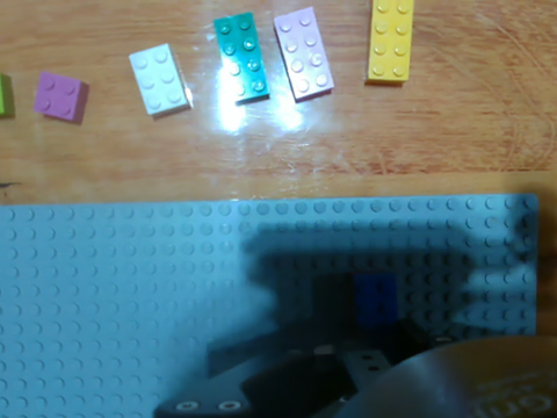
the point at <117, 366> observed depth - 22.2cm
the point at <77, 203> distance from the point at <117, 366> - 7.0cm
the point at <77, 203> depth estimate - 21.9cm
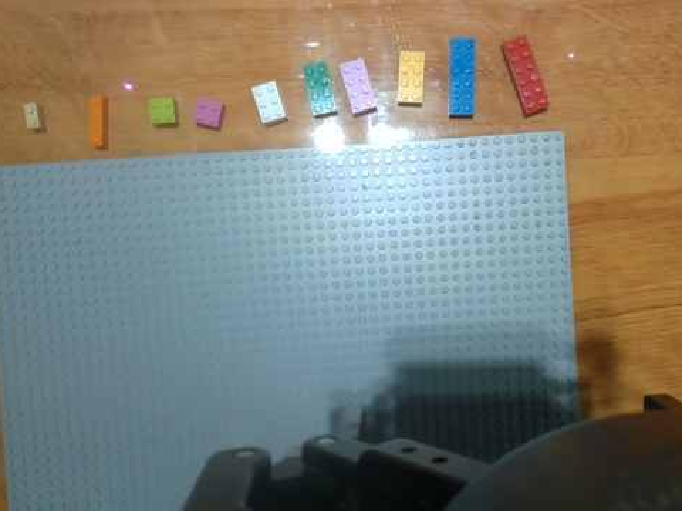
the point at <276, 141> observed depth - 43.2cm
the point at <276, 141> distance from the point at <294, 374> - 15.5cm
the point at <652, 264> depth estimate - 41.3cm
